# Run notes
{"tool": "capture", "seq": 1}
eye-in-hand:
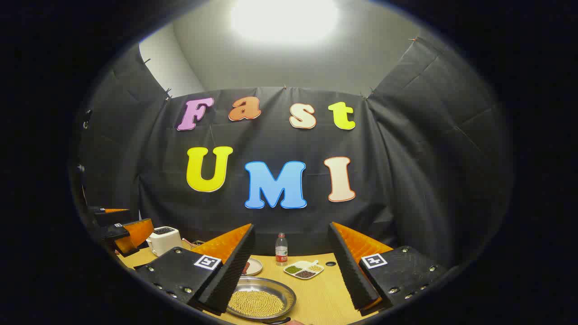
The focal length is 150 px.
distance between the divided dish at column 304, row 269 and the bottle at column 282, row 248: 0.16m
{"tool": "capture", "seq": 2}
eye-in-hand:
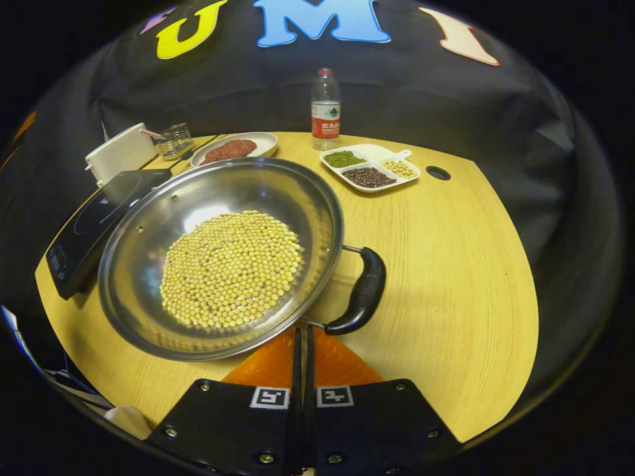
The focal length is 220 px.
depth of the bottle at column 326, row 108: 0.36m
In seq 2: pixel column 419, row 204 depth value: 0.30m
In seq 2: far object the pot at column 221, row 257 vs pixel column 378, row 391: The pot at column 221, row 257
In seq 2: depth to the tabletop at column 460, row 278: 0.21m
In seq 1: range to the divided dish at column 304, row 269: 0.51m
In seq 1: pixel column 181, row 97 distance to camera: 0.82m
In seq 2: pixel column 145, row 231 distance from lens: 0.21m
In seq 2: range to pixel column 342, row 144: 0.46m
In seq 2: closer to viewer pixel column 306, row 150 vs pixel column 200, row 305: Pixel column 200, row 305
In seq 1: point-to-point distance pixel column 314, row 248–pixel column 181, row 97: 1.59m
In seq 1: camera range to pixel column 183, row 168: 0.76m
